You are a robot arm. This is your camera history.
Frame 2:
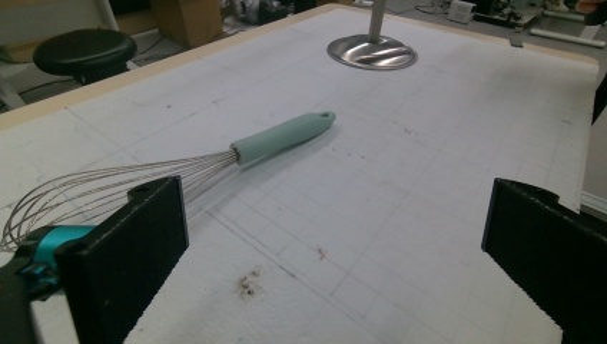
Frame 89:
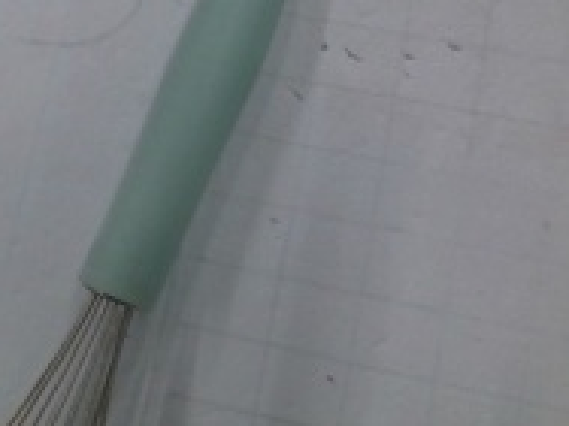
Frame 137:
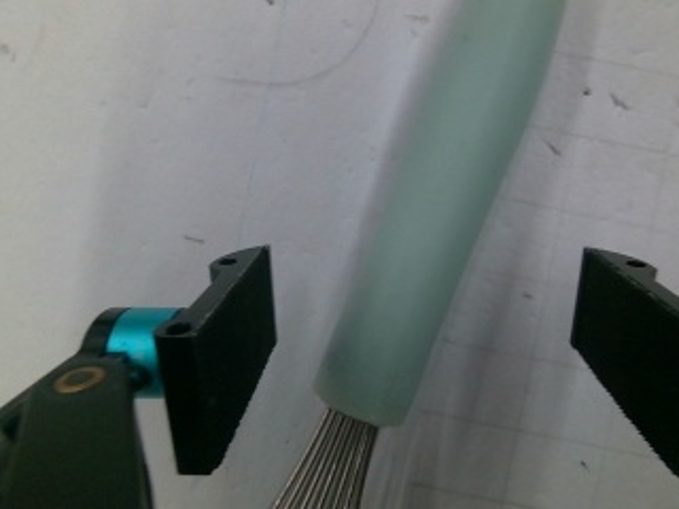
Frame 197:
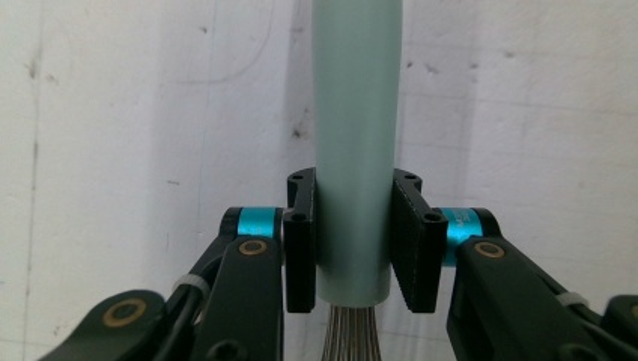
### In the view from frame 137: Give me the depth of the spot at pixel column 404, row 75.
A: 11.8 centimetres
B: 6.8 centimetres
A

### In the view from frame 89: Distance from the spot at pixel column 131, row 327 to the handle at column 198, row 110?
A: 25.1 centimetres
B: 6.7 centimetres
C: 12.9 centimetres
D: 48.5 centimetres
B

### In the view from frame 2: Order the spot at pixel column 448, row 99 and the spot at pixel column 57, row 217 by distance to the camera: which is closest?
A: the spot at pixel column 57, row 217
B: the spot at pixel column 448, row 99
A

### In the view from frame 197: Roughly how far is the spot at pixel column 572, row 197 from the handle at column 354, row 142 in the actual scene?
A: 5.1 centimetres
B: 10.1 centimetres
B

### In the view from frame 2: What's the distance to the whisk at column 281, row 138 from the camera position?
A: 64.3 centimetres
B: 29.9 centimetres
B

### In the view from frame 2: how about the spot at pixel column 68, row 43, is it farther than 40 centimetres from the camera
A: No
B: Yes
B

